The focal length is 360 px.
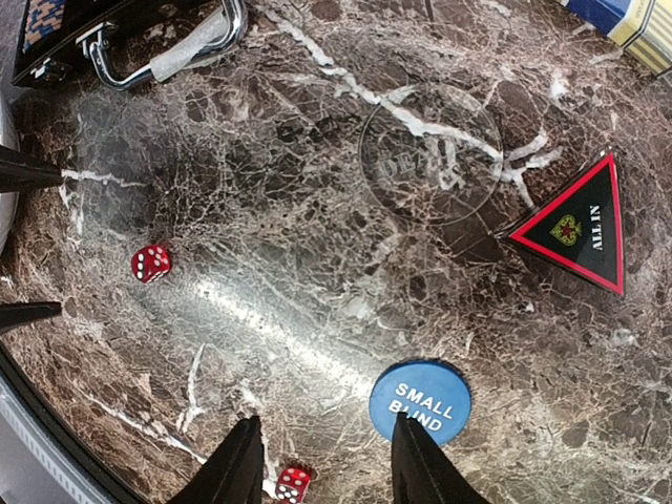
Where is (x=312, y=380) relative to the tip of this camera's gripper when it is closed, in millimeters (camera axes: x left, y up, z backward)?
(7, -12, -78)

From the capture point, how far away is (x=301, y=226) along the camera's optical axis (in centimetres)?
16.4

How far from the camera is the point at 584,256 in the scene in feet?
0.400

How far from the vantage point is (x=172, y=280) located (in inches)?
7.40

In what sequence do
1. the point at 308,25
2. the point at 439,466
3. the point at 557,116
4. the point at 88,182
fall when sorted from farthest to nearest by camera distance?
the point at 88,182 > the point at 308,25 > the point at 557,116 > the point at 439,466

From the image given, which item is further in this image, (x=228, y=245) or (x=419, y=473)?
(x=228, y=245)

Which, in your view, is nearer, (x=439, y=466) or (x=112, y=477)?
(x=439, y=466)

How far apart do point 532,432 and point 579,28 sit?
0.197 metres

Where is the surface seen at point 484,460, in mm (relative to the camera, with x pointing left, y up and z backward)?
(-81, -107, -152)

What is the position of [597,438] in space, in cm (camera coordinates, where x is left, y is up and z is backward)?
(-14.2, -9.7, -13.4)

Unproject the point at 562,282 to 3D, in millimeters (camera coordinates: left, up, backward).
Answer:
(-104, -13, -135)

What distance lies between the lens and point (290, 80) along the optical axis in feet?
0.518

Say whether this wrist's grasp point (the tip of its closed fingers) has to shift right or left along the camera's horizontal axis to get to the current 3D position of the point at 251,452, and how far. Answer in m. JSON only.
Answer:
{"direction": "left", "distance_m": 0.019}

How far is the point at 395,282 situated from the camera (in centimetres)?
15.5

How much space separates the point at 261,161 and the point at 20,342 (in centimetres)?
31.0

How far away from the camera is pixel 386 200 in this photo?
149mm

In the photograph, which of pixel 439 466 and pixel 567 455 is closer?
pixel 439 466

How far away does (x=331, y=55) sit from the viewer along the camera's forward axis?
151mm

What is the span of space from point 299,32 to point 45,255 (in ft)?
0.805

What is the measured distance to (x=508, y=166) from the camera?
0.449 feet

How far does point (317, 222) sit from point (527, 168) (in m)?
0.096

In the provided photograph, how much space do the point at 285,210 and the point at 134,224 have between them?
0.320 ft

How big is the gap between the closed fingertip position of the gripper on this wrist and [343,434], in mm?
88

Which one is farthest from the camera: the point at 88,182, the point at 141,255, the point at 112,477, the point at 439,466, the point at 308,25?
the point at 112,477

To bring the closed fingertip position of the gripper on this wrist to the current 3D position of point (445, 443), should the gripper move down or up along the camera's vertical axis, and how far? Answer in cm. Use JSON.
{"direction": "down", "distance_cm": 4.4}

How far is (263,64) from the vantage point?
6.32 inches

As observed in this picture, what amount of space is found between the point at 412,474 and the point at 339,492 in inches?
5.34
